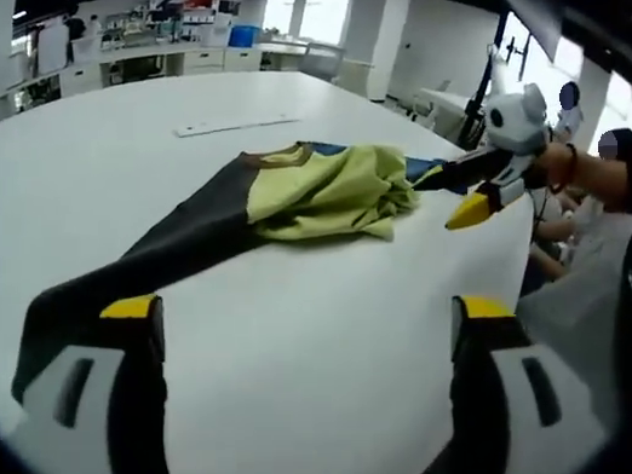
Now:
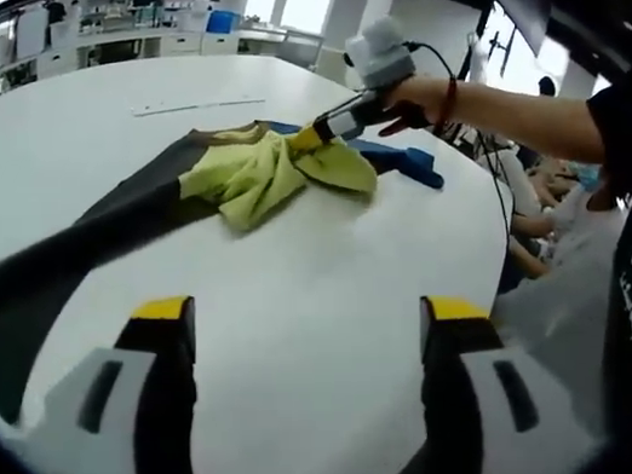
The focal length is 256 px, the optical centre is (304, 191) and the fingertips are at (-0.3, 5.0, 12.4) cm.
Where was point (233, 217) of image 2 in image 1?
[290, 238]
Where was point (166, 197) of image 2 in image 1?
[232, 221]
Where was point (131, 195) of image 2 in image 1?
[193, 218]
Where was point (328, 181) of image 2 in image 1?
[372, 201]
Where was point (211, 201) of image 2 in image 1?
[271, 223]
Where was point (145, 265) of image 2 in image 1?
[209, 289]
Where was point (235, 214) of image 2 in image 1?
[292, 235]
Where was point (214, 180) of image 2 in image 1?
[275, 204]
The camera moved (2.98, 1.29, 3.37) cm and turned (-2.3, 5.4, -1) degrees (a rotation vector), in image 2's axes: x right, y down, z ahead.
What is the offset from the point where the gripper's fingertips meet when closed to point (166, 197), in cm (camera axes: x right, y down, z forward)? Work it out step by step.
Same point in image 1: (232, 221)
Lens distortion: too large to triangulate
Depth by eye: about 20.6 cm
Right of the camera: about -12.5 cm
Down from the camera: about 0.5 cm
From the fingertips = (right, down, depth) - fingertips = (-12.5, 0.5, 20.6) - (-0.3, 5.0, 12.4) = (-12.2, -4.5, 8.2) cm
If I closed now, would that point be between the fingertips? no
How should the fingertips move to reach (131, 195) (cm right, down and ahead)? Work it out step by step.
Same point in image 1: (193, 218)
Lens distortion: too large to triangulate
Depth by eye: about 23.0 cm
Right of the camera: about -18.8 cm
Down from the camera: about 0.4 cm
From the fingertips = (right, down, depth) - fingertips = (-18.8, 0.4, 23.0) - (-0.3, 5.0, 12.4) = (-18.5, -4.6, 10.6) cm
If I closed now, would that point be between the fingertips? no
